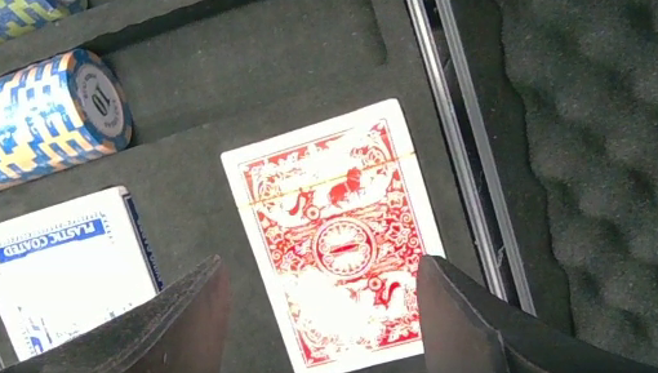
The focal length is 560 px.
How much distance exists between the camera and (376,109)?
0.619 ft

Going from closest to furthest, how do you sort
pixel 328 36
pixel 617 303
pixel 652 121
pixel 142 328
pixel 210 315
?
pixel 142 328 → pixel 210 315 → pixel 652 121 → pixel 617 303 → pixel 328 36

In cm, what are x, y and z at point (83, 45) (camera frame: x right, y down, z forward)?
(-9.1, -5.2, 20.6)

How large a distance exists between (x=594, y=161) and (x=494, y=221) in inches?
1.50

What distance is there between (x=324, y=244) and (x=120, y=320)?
0.350 ft

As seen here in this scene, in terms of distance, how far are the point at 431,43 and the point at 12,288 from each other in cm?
18.3

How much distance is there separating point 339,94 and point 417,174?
1.52 inches

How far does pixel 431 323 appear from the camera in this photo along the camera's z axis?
0.405 ft

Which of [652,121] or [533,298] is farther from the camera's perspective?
[533,298]

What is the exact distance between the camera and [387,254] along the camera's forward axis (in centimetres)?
19.7

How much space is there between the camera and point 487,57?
18.8 cm

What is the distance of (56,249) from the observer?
0.21 m

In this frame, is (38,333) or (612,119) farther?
(38,333)

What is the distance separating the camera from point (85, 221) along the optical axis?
208mm

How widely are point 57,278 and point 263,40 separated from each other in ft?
0.40

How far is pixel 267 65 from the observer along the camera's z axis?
21.8cm

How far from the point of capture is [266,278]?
0.20 meters

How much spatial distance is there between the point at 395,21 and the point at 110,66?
11.6 cm

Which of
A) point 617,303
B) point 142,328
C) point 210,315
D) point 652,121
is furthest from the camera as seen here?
point 617,303

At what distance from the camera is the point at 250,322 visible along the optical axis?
8.32 inches

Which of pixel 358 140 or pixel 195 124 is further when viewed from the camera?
pixel 195 124

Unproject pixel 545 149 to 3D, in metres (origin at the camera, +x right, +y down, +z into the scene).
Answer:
(0.073, -0.013, 0.188)

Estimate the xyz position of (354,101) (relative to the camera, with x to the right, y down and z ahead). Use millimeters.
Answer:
(9, -30, 195)
